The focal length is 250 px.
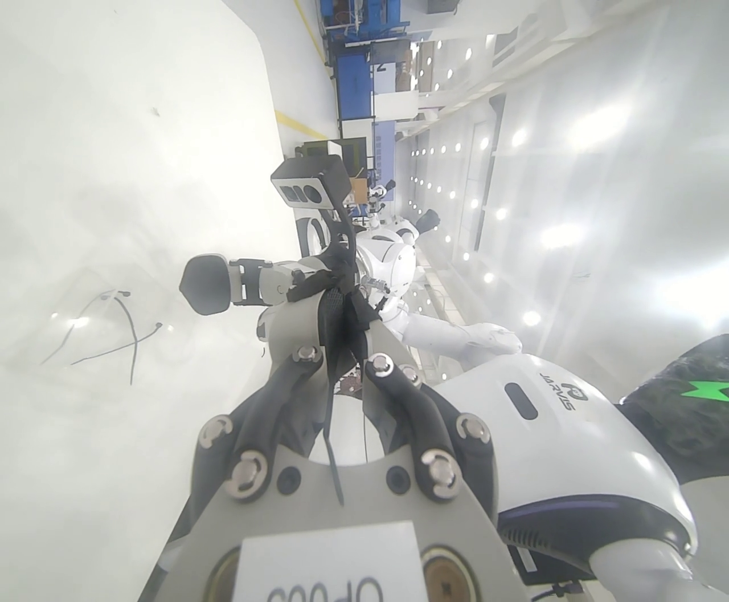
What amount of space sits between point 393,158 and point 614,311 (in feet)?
16.15

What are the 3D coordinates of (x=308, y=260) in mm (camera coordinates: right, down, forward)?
(-45, -41, 270)

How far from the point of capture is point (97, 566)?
0.22 metres

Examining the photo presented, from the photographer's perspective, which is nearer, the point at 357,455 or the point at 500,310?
the point at 357,455

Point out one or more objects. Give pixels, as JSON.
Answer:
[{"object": "black zip tie", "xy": [335, 475]}]

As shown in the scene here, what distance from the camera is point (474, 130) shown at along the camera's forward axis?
5.48 meters

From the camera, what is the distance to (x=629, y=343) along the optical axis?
3.32m

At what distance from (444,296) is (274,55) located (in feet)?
17.31

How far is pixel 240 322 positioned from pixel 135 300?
202 mm

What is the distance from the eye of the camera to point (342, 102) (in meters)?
5.10

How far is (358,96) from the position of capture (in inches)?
198.33

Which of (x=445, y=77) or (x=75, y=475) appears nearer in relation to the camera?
(x=75, y=475)

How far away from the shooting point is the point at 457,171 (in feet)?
19.62

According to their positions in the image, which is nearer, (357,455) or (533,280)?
(357,455)

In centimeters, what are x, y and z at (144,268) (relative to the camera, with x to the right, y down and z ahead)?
(-22.2, -3.2, 27.4)

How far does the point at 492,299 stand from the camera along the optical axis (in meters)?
5.32

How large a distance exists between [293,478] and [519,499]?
0.45m

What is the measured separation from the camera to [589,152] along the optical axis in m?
3.56
